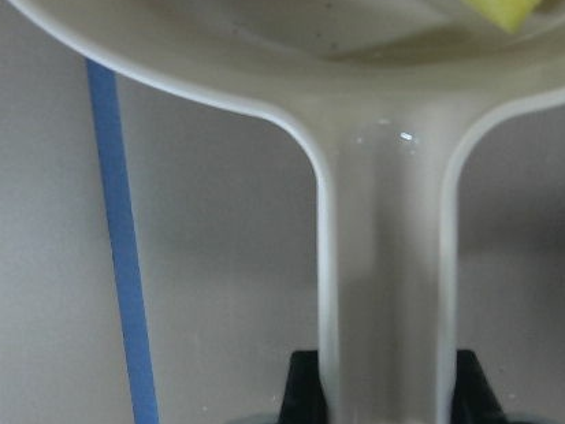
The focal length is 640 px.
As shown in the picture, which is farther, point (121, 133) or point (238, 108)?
point (121, 133)

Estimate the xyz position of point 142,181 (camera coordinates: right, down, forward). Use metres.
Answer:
(-0.047, -0.010, 0.223)

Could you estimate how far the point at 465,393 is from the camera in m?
0.13

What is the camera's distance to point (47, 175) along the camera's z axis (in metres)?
0.23

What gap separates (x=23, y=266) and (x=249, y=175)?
0.289 ft

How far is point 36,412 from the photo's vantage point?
246 mm

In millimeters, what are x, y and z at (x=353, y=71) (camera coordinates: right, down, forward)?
(20, -38, 175)

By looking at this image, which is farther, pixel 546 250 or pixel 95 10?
pixel 546 250

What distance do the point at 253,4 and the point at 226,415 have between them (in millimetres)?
143

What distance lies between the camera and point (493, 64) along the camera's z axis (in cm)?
16.8

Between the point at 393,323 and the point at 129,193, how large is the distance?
116 mm

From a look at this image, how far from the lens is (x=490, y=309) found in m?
0.22

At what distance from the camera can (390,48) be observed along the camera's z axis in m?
0.19

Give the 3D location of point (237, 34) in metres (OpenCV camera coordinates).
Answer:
(-0.013, -0.052, 0.191)

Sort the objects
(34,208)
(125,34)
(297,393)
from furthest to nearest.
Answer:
(34,208)
(125,34)
(297,393)

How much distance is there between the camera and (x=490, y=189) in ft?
0.68

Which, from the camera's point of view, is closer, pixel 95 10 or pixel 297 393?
pixel 297 393

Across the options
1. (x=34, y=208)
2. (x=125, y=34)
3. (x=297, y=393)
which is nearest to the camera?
(x=297, y=393)

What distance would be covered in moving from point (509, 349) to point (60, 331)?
161 mm

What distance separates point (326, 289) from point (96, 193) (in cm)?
11.3

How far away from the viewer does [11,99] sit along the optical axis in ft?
0.73

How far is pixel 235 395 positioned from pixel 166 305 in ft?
0.14

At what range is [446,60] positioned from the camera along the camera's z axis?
0.18 metres
